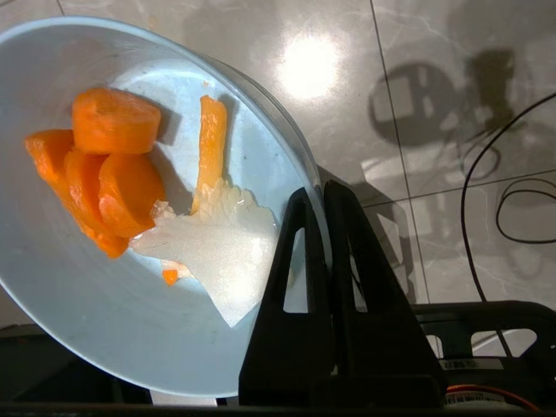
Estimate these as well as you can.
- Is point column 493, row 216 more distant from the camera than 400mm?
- Yes.
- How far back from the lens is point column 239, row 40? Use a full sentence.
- The picture puts point column 239, row 40 at a depth of 723mm.
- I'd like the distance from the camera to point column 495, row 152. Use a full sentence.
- The distance from the camera to point column 495, row 152 comes out to 685mm.
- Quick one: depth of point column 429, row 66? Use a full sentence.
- The distance between the lens and point column 429, row 66 is 662mm.
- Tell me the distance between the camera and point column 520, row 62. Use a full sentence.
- Point column 520, row 62 lies at roughly 626mm from the camera.
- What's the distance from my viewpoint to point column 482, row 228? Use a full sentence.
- The camera depth at point column 482, row 228 is 740mm.
